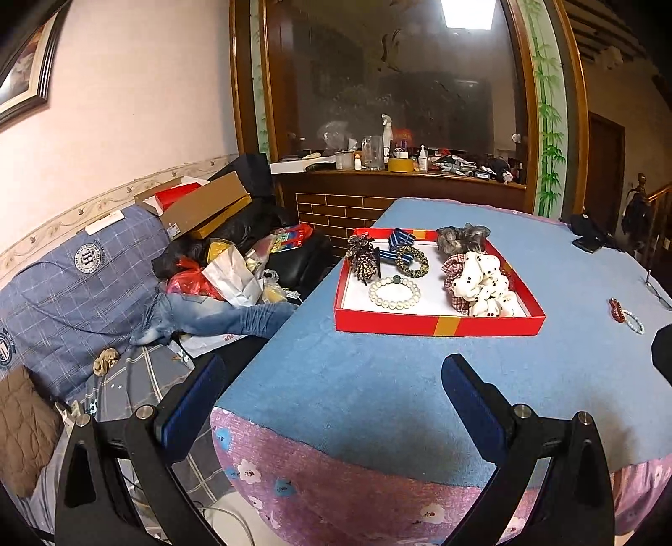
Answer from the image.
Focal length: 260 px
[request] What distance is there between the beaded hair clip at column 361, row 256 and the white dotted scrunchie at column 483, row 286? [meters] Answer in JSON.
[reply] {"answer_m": 0.176}
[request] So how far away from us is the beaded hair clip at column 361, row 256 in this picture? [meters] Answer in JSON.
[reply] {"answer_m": 0.373}
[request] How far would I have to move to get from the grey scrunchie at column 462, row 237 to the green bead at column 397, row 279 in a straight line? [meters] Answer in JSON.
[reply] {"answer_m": 0.151}
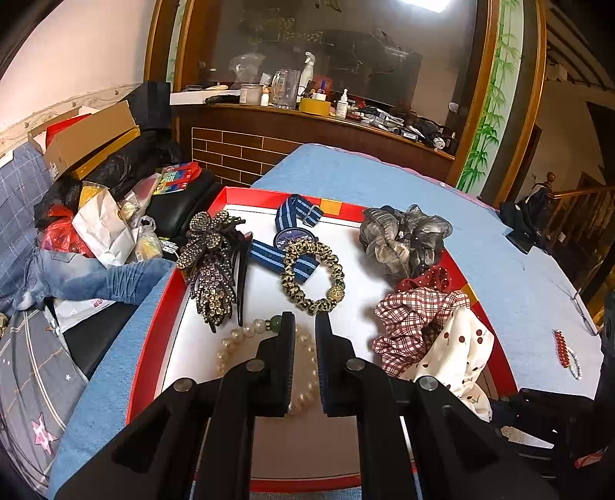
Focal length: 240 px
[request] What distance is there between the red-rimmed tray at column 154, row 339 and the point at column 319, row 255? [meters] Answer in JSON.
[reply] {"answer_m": 0.144}
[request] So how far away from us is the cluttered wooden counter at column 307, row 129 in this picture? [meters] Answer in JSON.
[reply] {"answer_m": 0.731}
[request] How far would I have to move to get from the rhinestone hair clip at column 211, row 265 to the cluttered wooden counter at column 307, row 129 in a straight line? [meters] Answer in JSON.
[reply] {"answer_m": 0.737}
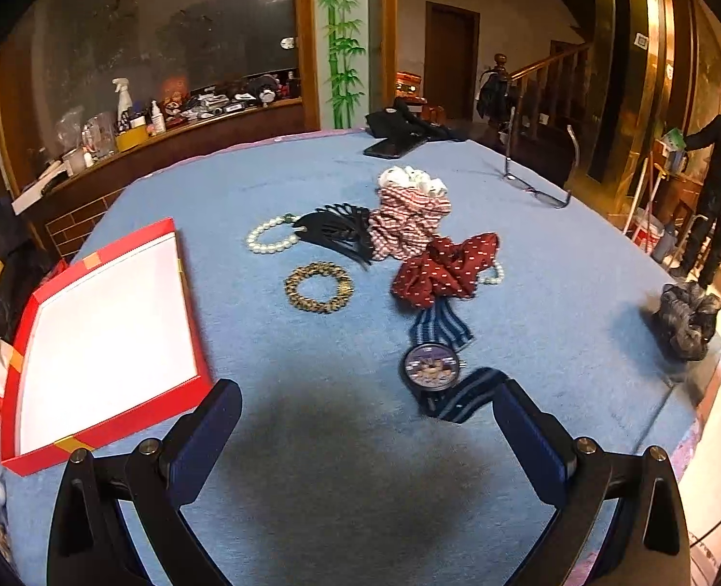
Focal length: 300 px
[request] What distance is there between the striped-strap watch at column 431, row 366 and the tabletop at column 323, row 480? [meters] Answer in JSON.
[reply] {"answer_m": 0.101}
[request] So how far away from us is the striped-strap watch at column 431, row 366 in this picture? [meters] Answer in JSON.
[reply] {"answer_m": 0.190}
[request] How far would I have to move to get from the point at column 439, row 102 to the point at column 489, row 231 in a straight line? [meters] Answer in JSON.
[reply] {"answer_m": 4.564}
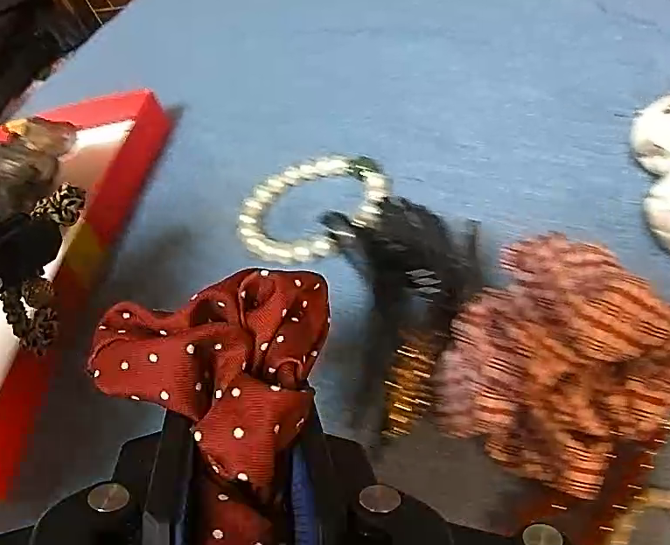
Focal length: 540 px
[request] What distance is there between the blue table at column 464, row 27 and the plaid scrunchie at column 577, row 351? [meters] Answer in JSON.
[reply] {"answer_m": 0.261}
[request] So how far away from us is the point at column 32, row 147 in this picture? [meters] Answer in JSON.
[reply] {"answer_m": 0.264}
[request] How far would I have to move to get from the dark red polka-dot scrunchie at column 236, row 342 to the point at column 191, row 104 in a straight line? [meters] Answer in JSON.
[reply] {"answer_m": 0.288}
